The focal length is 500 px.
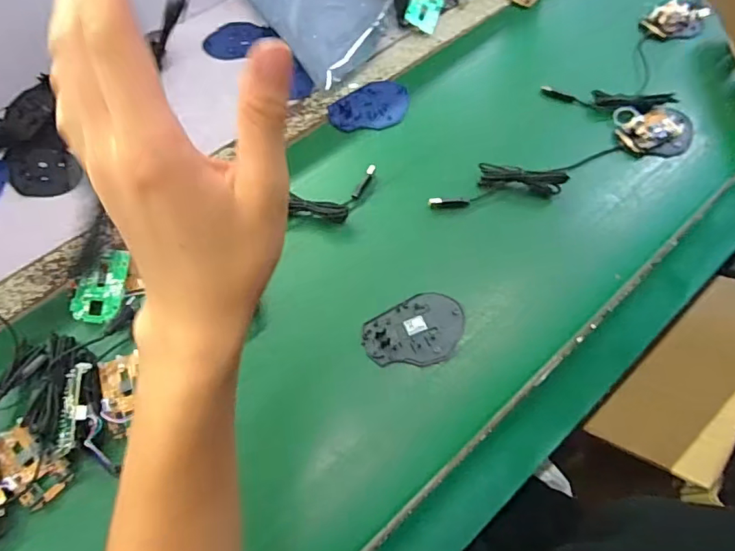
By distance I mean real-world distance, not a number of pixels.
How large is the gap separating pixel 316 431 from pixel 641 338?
35.2cm

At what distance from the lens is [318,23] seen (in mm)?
703

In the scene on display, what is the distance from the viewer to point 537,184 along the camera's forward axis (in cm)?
59.3

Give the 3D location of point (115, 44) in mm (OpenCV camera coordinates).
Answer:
(-87, -80, 172)

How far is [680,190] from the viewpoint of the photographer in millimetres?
616

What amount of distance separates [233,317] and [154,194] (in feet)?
0.213

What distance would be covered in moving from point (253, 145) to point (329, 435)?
354 millimetres

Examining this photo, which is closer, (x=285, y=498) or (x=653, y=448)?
(x=285, y=498)

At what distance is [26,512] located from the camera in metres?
0.454

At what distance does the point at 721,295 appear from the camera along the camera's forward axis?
702 millimetres

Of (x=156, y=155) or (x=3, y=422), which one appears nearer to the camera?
(x=156, y=155)

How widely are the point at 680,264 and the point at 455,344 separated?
275mm

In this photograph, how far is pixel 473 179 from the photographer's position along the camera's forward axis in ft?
2.007

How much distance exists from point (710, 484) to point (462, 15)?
69.3cm

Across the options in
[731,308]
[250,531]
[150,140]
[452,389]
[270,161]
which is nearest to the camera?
[150,140]

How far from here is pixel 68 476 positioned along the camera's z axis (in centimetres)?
46.1

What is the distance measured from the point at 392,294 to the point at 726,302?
48.9 cm

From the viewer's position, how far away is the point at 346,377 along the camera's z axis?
20.00 inches

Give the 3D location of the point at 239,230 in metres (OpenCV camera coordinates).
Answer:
(-0.055, -0.019, 0.212)

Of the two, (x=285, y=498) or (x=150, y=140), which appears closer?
(x=150, y=140)

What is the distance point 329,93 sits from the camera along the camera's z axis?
26.58 inches

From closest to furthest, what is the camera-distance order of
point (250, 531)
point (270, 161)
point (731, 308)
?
point (270, 161) → point (250, 531) → point (731, 308)

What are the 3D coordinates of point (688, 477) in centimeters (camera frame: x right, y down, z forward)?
(36.0, 22.7, 55.8)
